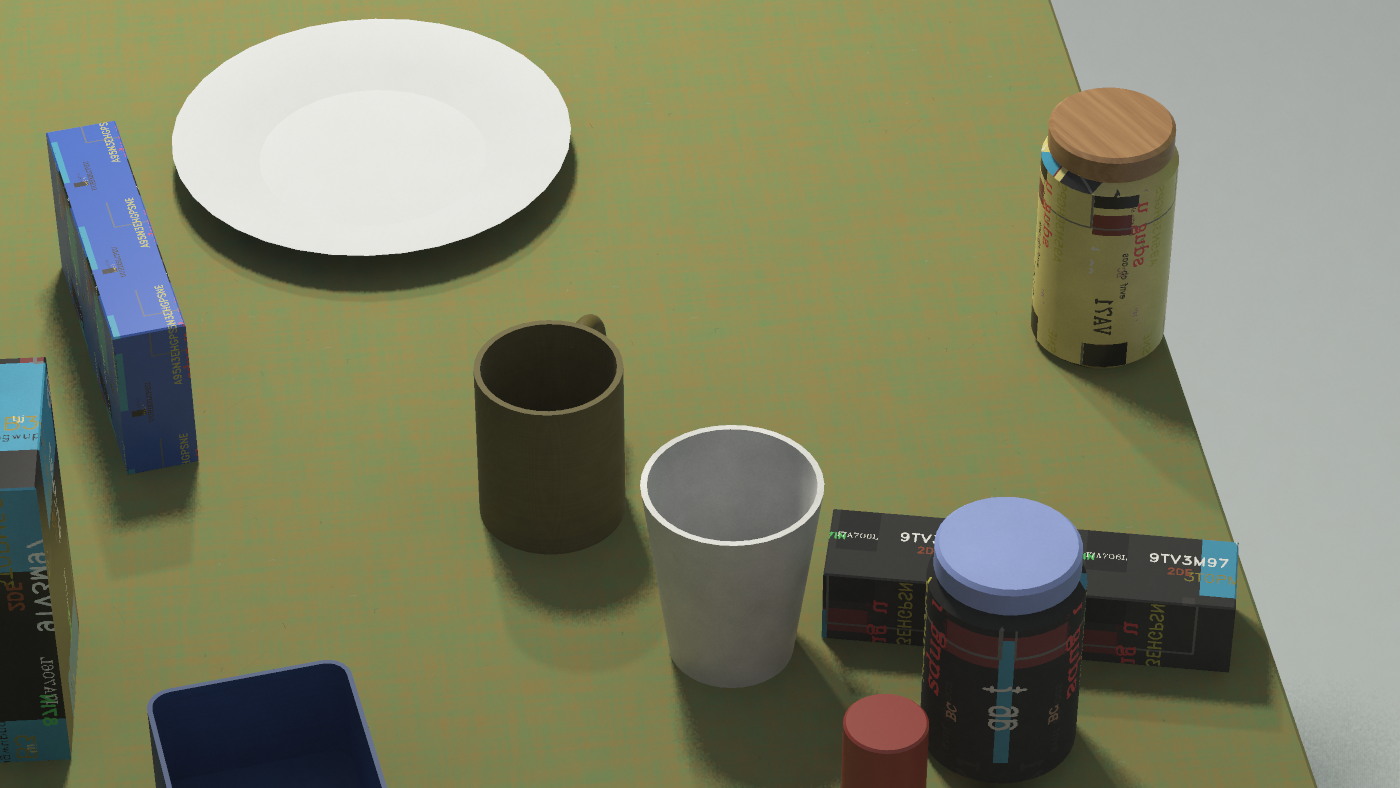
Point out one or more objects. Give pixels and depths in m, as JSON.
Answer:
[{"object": "plate", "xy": [371, 137], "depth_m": 2.309}, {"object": "cup", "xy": [731, 548], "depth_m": 1.920}]

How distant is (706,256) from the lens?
7.339ft

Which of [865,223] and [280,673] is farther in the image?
[865,223]

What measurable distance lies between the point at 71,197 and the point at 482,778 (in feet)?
1.276

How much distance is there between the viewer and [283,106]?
7.633 feet

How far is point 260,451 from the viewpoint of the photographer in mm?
2119

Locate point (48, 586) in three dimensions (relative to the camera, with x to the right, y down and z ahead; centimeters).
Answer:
(-28.2, 8.3, 188.7)

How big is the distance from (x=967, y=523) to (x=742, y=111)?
49.0 centimetres

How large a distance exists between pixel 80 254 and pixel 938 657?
49.4 cm

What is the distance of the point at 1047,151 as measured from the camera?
2115 mm

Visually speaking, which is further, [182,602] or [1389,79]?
[1389,79]

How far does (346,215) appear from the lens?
2.257 meters

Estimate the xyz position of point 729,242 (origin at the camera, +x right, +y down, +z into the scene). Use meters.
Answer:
(0.015, -0.078, 2.246)

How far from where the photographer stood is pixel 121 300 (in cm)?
207.2

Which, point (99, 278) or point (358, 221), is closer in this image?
point (99, 278)

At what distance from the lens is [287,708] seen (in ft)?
6.339

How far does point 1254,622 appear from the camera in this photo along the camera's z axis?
202.5 cm

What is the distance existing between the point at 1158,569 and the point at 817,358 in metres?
0.255
